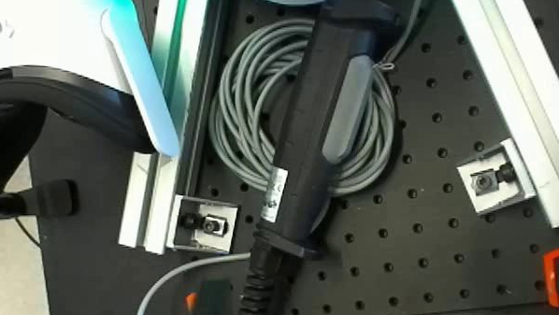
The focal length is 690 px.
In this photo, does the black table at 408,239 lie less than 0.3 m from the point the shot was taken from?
Nope.
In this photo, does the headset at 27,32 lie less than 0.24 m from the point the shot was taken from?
Nope.
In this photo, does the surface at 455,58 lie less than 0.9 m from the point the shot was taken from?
Yep.
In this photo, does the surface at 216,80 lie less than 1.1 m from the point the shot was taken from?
Yep.
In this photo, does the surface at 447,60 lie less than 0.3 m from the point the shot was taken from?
Nope.
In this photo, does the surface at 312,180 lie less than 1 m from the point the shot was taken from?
Yep.
